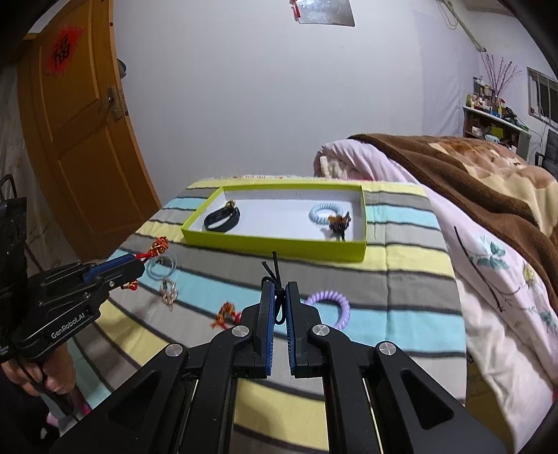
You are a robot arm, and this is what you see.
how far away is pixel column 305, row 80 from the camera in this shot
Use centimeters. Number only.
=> 105.4
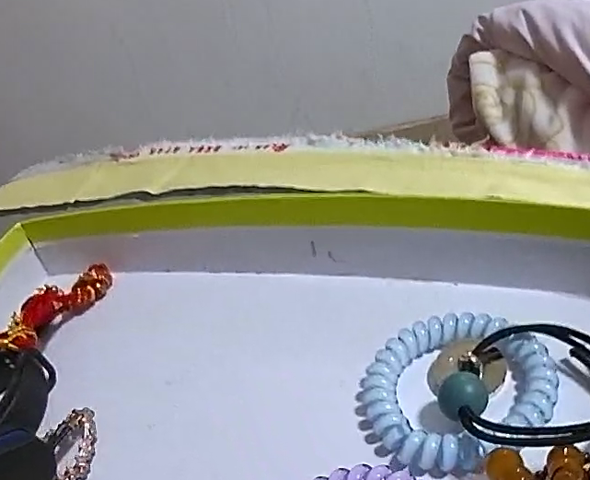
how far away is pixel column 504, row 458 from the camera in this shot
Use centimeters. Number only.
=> 10.8
